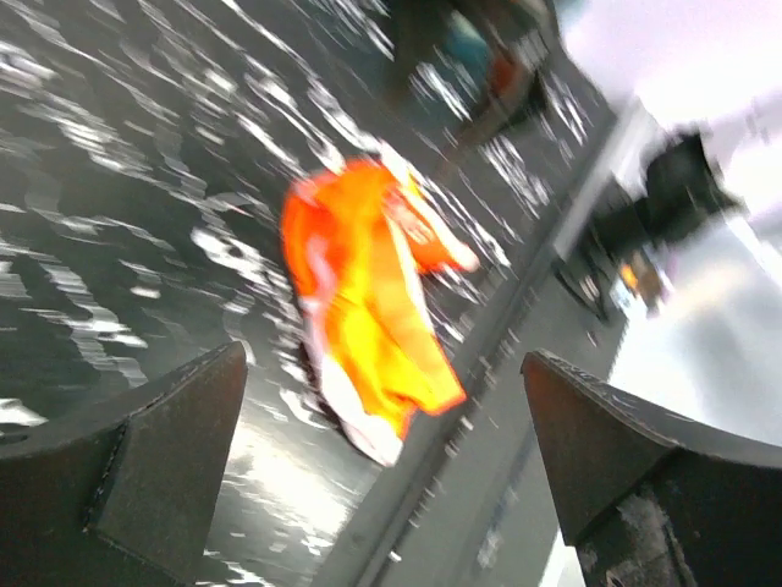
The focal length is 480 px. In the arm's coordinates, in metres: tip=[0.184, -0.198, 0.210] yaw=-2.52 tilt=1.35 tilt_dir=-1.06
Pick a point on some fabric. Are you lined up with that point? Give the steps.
Fabric: pixel (362, 231)
Where the gripper would land if it went straight down: (258, 447)
Offset right in the picture ≈ 0.038 m
Offset up in the picture ≈ 0.135 m
Picture right, in the arm's axes = (cos(yaw), sin(yaw)) = (cos(-2.52), sin(-2.52)) = (-0.813, -0.582)
Picture up, in the arm's axes = (-sin(yaw), cos(yaw)) = (0.582, -0.813)
Move = offset right × picture right + offset up × picture up = 0.038 × (-0.813, -0.582) + 0.135 × (0.582, -0.813) = (0.048, -0.132) m
Goal = tip + move = (0.184, -0.198) + (0.048, -0.132) = (0.232, -0.330) m
Length of the move = √(0.048² + (-0.132)²) = 0.140 m
Lined up (within 0.02 m)? 0.140 ≥ 0.02, so no
